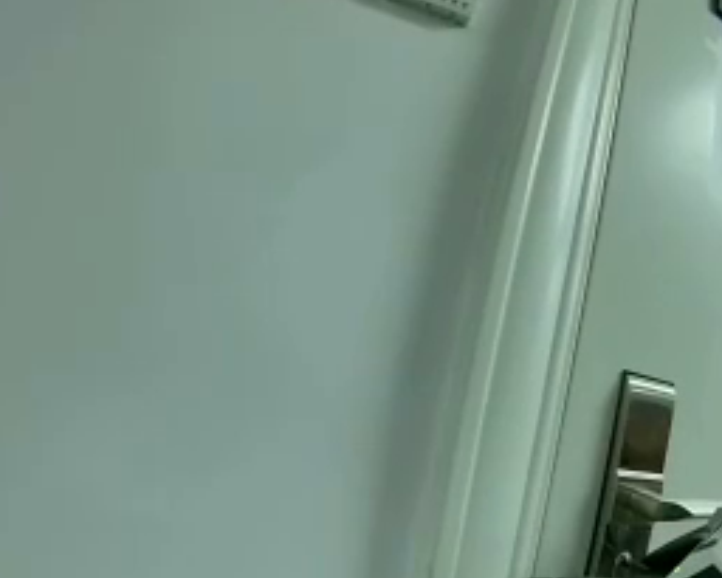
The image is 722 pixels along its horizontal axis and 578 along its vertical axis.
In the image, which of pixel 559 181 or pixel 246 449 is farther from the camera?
pixel 559 181

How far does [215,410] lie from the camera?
0.327m

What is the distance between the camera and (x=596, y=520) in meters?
0.325

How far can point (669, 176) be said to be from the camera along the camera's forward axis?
0.391m

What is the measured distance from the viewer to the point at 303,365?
335 mm

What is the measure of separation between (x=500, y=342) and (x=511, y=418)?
0.219 feet

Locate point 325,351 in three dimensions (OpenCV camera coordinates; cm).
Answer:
(-2.8, 4.7, 33.7)

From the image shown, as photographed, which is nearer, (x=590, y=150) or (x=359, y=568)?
(x=359, y=568)

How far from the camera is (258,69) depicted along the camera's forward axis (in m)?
0.371

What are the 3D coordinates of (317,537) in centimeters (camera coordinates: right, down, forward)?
(-4.5, 18.8, 31.2)

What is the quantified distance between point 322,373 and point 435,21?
33.8 cm

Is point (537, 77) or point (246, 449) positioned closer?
point (246, 449)

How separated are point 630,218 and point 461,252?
0.195 meters

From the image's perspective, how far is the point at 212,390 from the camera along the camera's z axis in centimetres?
32.9

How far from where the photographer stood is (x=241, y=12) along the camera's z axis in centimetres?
37.8

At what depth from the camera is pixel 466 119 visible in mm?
373

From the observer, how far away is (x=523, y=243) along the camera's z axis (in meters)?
0.351

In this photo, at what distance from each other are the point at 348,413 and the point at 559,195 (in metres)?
0.269

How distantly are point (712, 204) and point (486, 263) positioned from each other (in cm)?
31.7

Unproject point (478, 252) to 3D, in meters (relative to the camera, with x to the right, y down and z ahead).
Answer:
(0.095, -0.032, 0.351)

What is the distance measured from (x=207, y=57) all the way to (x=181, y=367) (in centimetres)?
25.1
